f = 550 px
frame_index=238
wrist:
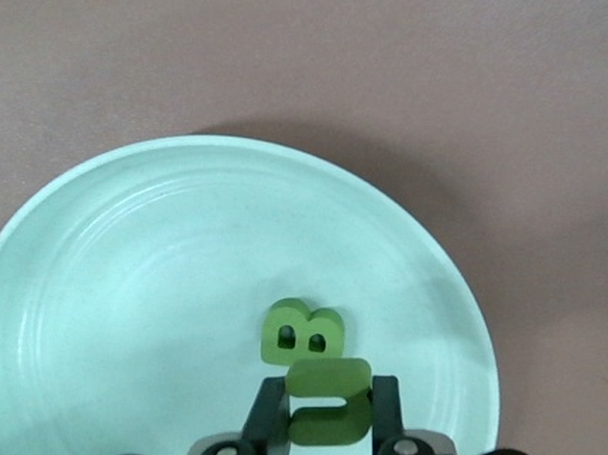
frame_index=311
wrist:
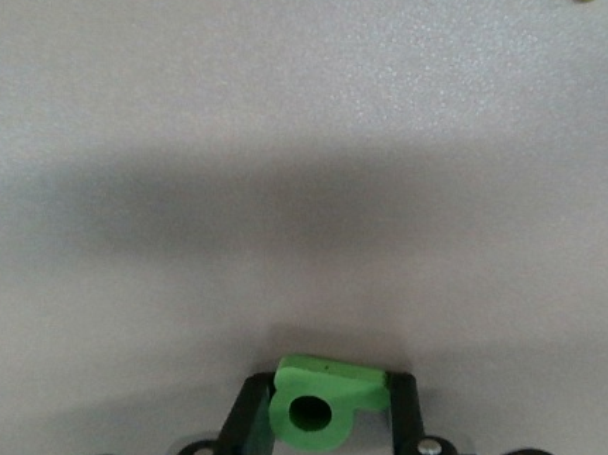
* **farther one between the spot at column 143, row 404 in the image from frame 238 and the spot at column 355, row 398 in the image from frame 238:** The spot at column 143, row 404 in the image from frame 238.
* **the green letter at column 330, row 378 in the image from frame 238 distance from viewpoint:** 14.9 cm.
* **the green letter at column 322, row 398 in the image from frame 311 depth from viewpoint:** 14.7 cm.
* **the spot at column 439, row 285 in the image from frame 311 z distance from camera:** 14.7 cm.
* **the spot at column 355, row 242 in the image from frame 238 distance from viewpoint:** 20.3 cm.
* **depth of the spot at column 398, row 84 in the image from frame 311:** 13.8 cm.
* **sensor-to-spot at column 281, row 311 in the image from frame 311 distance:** 15.3 cm.
